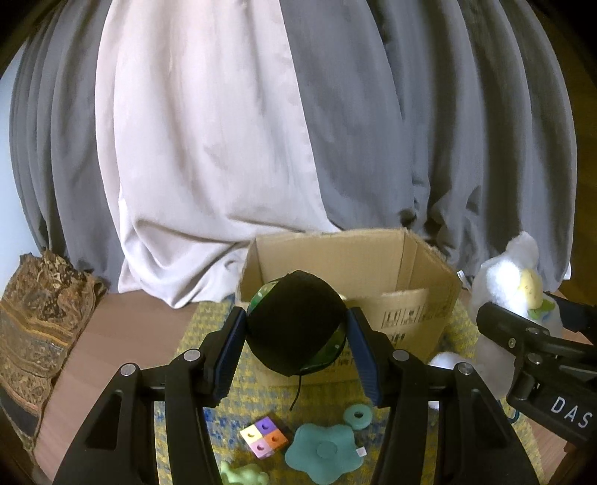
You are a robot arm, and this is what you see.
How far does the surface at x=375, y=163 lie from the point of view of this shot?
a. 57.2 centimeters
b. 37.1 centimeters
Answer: b
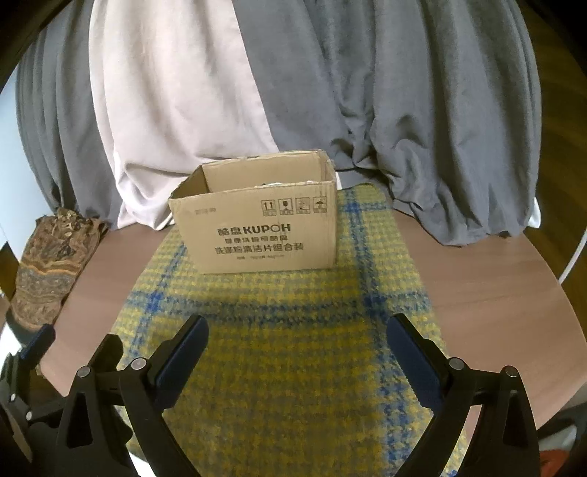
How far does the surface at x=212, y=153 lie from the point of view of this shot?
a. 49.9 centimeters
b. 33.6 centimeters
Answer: a
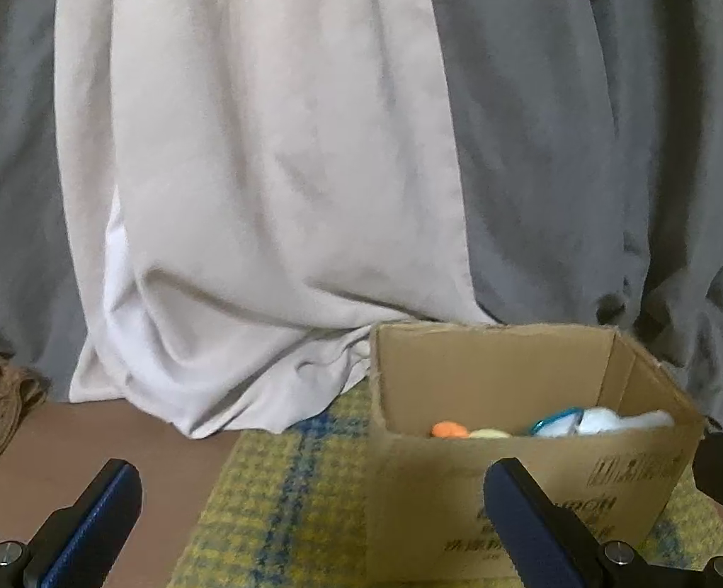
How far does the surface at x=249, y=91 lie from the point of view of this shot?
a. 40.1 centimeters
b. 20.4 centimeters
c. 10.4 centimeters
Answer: a
